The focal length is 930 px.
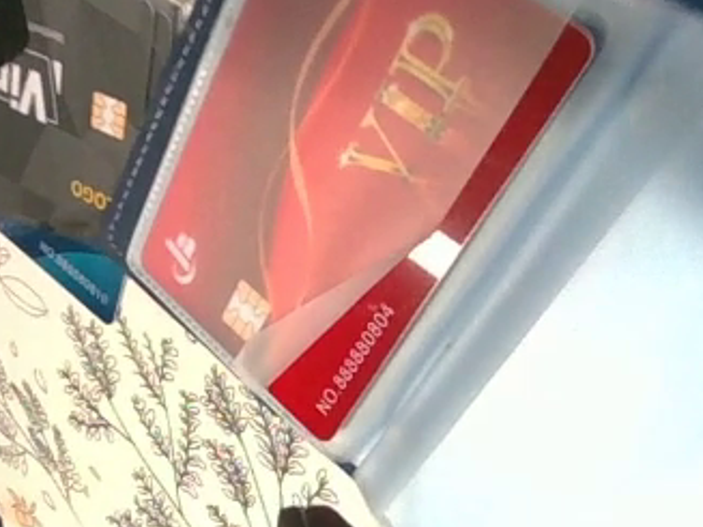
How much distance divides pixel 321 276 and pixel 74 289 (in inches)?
3.45

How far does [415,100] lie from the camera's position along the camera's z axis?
0.14 m

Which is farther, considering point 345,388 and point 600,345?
point 345,388

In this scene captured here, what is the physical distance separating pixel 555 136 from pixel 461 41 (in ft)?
0.06

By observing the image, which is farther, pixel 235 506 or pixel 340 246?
pixel 235 506

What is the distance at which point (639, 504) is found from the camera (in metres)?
0.14

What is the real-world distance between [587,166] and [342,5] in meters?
0.04

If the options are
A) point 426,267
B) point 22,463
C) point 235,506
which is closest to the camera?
point 426,267

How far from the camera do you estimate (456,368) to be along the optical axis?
6.03 inches

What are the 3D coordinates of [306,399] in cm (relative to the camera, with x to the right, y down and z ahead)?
(-0.9, 2.5, 17.2)

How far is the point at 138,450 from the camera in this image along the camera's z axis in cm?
22.4

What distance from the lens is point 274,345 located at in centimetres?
17.3

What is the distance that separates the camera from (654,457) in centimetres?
13.8

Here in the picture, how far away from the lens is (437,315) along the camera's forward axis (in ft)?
0.50

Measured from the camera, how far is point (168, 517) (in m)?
0.22

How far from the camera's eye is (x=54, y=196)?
0.710 ft

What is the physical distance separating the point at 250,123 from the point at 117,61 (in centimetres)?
4.8

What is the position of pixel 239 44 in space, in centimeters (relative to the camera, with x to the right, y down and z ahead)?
(-2.0, -3.8, 16.0)

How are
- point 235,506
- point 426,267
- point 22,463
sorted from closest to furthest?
point 426,267 < point 235,506 < point 22,463

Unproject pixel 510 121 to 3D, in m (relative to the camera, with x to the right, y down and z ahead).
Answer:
(0.021, -0.020, 0.138)

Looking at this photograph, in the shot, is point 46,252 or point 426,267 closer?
point 426,267

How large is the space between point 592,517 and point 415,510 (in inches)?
1.19

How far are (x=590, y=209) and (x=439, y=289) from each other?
0.088 feet
